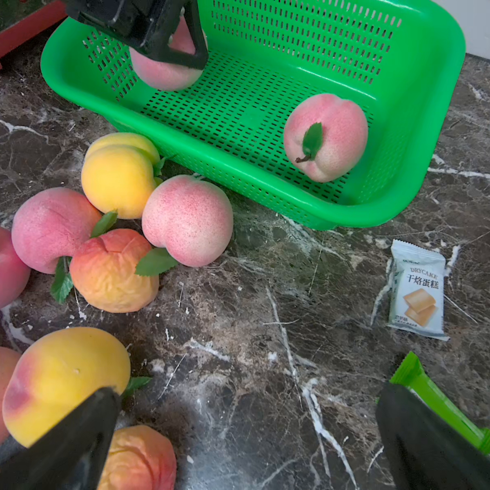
Q: Give the vector from the gripper fingertips to the peach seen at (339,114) in millimeters, in the camera frame with x right, y down, z forward.
A: 82, -160, 157
Q: State the position of the white snack packet relative to the fingertips of the gripper as x, y, z values in millimeters, with the camera axes being x right, y down, z forward.
A: 167, -30, 177
Q: position of the leaf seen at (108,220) wrt camera, x right, y down, z forward, units millimeters?
A: -126, -19, 246
